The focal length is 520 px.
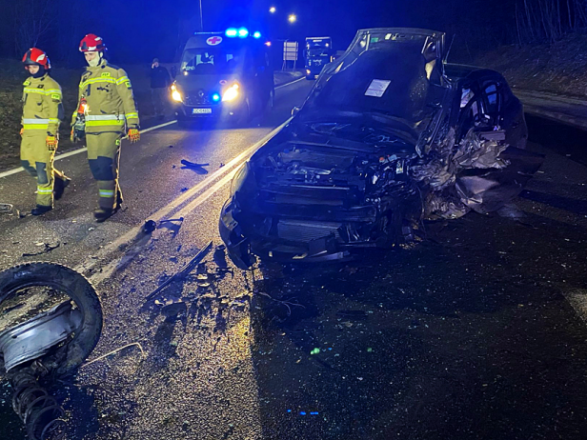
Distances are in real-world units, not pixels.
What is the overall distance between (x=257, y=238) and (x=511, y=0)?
1373 inches

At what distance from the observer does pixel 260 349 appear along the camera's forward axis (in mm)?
3660

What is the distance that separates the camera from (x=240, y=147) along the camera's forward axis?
1067 centimetres

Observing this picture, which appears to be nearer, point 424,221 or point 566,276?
point 566,276

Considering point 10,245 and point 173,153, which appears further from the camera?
point 173,153

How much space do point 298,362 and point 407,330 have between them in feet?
3.00

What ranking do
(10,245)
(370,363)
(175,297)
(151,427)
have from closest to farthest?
(151,427) → (370,363) → (175,297) → (10,245)

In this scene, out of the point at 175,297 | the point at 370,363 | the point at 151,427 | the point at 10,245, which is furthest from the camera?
the point at 10,245

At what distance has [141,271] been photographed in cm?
481

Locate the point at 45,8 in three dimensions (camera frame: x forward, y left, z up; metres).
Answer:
(25.33, 12.16, 10.37)

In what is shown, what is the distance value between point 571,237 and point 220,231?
3.74m

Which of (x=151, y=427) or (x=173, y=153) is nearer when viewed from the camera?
(x=151, y=427)

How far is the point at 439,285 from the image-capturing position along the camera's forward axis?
4.62 metres

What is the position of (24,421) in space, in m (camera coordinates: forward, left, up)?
(2.75, 1.46, -1.09)

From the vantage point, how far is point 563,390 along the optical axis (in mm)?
3195

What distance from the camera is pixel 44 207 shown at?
6472 millimetres

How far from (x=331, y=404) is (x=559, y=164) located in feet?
24.9

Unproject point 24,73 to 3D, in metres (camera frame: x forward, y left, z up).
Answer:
(20.91, 10.93, 5.93)

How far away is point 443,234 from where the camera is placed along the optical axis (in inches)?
229

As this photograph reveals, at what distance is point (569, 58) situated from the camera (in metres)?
23.3

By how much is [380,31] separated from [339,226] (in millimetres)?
3969

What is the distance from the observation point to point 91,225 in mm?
6053

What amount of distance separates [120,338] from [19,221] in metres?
3.23
